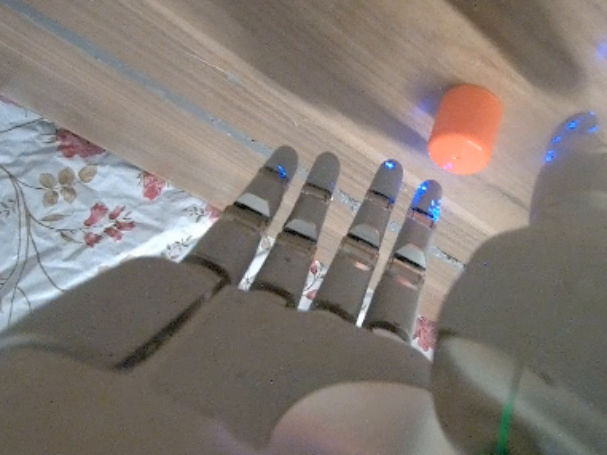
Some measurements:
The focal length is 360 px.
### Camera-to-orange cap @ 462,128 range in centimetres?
13.6

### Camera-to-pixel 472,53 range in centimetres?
12.8

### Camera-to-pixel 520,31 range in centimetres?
11.2

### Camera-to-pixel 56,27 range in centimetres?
26.2

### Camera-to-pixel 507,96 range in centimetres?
13.6

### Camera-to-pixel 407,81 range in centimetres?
15.7

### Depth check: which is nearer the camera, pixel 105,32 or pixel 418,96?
pixel 418,96

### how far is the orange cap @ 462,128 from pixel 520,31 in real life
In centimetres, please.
3.6

